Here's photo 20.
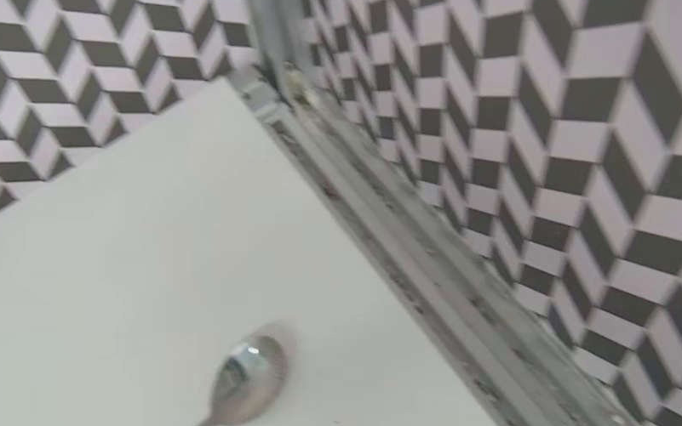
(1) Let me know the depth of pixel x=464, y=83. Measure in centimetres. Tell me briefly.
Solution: Roughly 33.9 cm from the viewpoint.
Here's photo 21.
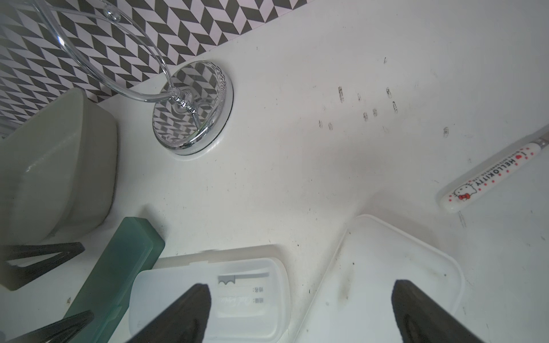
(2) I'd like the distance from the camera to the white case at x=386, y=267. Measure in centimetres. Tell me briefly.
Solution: About 15.4 cm from the camera.
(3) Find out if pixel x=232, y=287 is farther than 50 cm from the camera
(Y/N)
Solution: N.
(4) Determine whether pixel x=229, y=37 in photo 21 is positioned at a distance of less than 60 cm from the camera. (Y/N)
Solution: Y.
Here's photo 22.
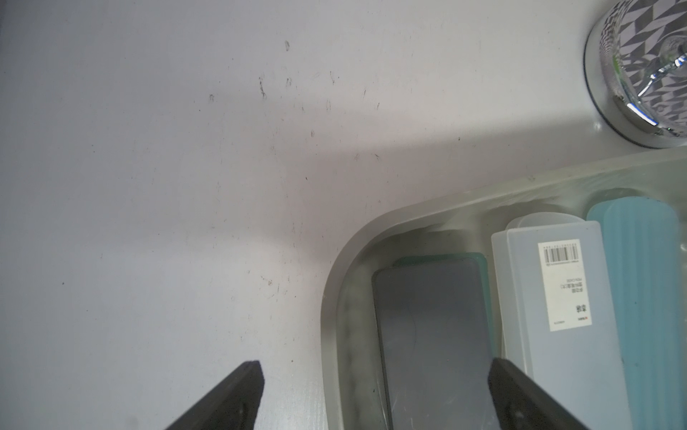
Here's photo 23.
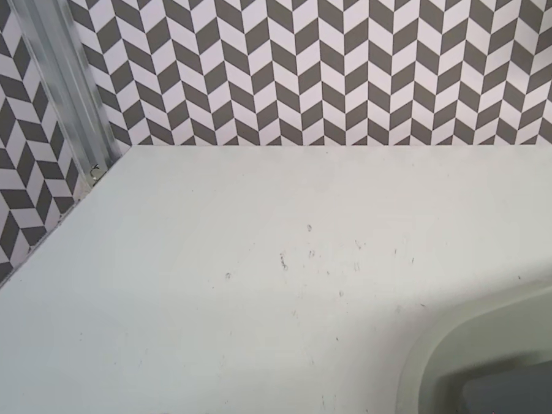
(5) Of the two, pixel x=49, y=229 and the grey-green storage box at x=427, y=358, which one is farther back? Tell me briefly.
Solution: Pixel x=49, y=229 sits farther back.
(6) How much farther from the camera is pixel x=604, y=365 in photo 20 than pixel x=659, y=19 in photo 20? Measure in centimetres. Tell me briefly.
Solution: 11.2 cm, approximately.
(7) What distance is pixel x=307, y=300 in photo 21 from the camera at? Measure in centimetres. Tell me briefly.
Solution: Somewhere near 19.5 cm.
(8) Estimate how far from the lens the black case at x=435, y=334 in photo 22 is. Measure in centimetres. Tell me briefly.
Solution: Roughly 14.9 cm.
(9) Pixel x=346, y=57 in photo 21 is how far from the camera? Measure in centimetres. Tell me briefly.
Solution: About 24.9 cm from the camera.
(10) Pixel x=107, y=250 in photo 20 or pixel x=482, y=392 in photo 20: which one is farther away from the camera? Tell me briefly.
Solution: Pixel x=107, y=250 in photo 20.
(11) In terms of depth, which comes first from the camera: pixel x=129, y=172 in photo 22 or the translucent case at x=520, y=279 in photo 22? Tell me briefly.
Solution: The closer one is the translucent case at x=520, y=279 in photo 22.
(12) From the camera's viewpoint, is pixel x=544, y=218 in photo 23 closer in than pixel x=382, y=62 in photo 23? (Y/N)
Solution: Y.
